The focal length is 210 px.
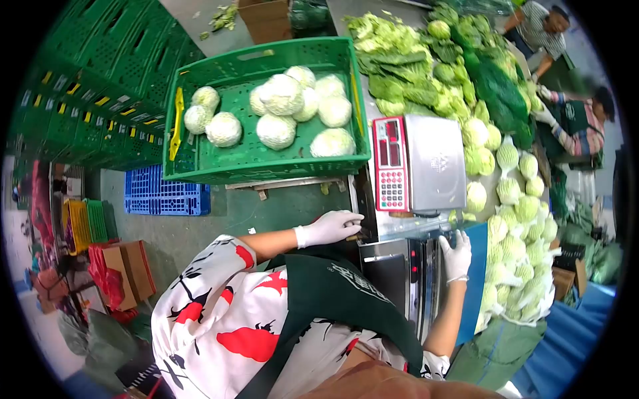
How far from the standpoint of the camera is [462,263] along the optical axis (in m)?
0.389

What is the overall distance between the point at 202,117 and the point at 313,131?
1.267 feet

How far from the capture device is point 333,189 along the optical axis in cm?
143.6

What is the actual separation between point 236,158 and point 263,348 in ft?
2.182

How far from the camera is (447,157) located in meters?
0.547

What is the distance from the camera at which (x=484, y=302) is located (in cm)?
55.7

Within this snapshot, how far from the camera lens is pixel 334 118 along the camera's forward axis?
0.601m

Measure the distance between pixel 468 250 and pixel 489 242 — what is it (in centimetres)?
34.3

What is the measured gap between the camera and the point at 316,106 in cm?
60.6

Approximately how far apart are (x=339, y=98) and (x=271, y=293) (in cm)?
57.2

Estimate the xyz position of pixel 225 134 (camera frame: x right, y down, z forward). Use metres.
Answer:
(-0.293, -0.207, 0.595)

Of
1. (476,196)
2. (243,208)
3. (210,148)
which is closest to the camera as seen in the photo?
(476,196)

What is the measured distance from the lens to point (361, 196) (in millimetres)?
1323

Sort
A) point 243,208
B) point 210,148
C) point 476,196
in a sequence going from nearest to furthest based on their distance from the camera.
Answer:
point 476,196 → point 210,148 → point 243,208

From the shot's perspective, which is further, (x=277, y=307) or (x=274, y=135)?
(x=274, y=135)

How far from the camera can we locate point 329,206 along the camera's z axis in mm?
1463

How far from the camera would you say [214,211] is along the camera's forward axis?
145.5cm

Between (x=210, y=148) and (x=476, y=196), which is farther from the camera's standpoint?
(x=210, y=148)

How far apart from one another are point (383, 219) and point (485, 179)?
20.18 inches

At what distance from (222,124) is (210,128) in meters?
0.049

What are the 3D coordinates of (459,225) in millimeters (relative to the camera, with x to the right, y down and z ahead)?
(568, 109, 658)

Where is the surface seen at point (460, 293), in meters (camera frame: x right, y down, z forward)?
(0.337, 0.223, 0.349)

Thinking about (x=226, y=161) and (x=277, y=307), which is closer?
(x=277, y=307)
